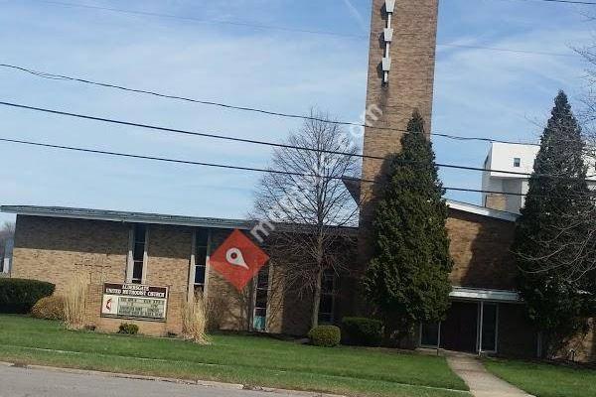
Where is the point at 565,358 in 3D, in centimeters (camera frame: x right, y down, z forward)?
(1146, 687, 3231)

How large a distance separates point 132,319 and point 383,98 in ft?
48.5

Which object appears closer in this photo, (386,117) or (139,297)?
(139,297)

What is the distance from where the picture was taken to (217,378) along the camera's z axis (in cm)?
1570

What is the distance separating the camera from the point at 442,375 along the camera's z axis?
20.4 metres

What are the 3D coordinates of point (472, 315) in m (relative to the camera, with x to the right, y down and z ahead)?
(7.81, 5.23, 33.81)

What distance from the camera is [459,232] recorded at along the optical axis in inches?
1339

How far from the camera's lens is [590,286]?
29609 millimetres

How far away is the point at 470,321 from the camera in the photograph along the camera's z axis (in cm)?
3381

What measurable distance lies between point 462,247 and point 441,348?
4601 millimetres

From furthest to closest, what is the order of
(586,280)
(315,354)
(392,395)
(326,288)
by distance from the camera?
(326,288), (586,280), (315,354), (392,395)

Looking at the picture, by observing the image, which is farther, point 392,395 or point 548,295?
point 548,295

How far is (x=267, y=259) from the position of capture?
118 feet

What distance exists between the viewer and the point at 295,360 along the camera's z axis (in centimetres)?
2133

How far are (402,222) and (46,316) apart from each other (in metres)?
17.1

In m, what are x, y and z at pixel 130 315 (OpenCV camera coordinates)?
(-6.22, 4.34, 28.08)

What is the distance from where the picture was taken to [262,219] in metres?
34.7

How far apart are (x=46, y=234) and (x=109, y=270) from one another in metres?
3.88

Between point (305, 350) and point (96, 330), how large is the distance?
769 centimetres

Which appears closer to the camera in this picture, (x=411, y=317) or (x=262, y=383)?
(x=262, y=383)

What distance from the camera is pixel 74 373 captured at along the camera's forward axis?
15.1 m

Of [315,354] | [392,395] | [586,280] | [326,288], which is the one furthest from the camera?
[326,288]

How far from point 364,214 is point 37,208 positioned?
16.7 metres
